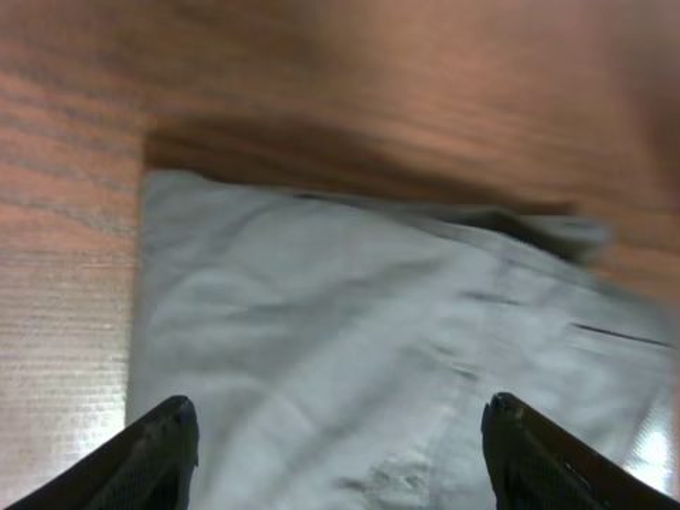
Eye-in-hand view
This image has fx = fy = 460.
Need depth of the spot at 301,138 from the camera.
[a] 4.5 inches
[b] 8.3 inches
Answer:
b
need distance the spot at 180,442 to the spot at 673,251
[a] 20.5 inches
[b] 14.0 inches
[c] 9.6 inches
Answer:
b
Given the spot at 673,251 and the spot at 248,369, return the one closer to the camera.
[a] the spot at 248,369
[b] the spot at 673,251
Answer:
a
Distance of the spot at 667,240 from the lens?
[a] 19.1 inches
[b] 12.5 inches
Answer:
b
In terms of distance to the camera, which is greater: the spot at 557,234 or the spot at 180,442?
[a] the spot at 557,234
[b] the spot at 180,442
Answer:
a
Estimate, in the real 3D scene, the distance from the spot at 667,240 to the spot at 248,369.
[a] 11.8 inches
[b] 5.7 inches
Answer:
a
